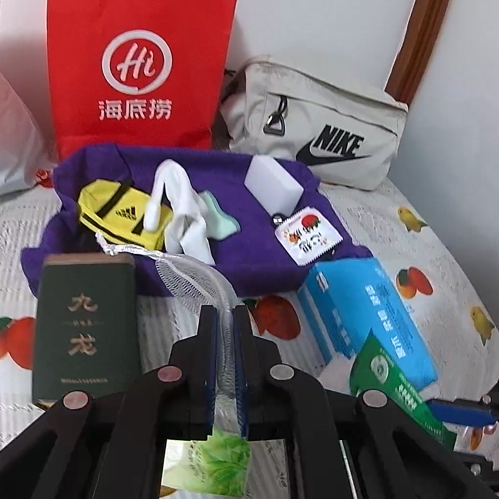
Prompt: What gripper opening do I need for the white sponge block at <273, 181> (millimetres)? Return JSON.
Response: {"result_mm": 56}

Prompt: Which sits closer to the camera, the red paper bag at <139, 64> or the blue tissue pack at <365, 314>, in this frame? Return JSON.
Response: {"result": "blue tissue pack"}

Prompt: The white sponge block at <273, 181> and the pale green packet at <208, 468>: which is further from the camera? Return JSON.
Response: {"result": "white sponge block"}

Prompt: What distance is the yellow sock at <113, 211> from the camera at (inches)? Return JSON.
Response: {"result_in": 12.5}

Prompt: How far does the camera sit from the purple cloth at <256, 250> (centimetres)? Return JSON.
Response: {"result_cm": 34.9}

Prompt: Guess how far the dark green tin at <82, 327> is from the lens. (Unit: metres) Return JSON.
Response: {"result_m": 0.184}

